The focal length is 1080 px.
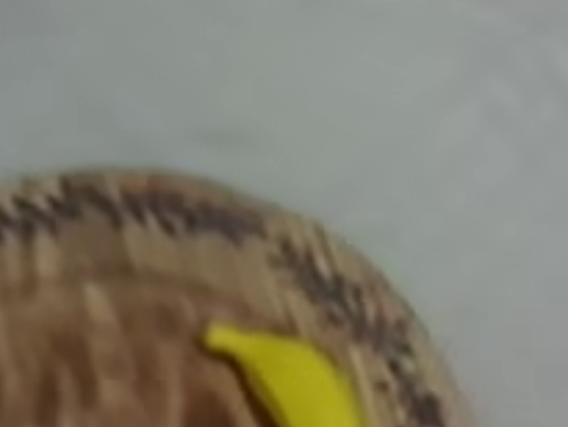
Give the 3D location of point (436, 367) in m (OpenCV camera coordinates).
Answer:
(0.071, 0.070, 0.491)

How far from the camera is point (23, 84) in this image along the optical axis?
0.56 m

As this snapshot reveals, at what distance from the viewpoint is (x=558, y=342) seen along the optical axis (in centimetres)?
50.8

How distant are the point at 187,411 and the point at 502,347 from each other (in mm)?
153

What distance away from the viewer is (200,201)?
1.733ft

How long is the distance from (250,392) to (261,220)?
0.287ft

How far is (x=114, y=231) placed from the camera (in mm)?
519

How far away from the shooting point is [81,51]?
57.5 cm

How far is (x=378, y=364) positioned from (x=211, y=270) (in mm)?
91

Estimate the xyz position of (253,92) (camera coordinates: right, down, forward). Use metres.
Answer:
(-0.016, -0.063, 0.566)

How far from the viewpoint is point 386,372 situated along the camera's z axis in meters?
0.49

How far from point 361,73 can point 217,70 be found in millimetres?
77

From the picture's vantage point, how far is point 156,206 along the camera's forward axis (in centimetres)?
52.6

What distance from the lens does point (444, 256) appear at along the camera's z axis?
20.73 inches

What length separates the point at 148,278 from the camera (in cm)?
50.9

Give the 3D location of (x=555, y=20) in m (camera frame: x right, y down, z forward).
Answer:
(0.158, -0.110, 0.600)
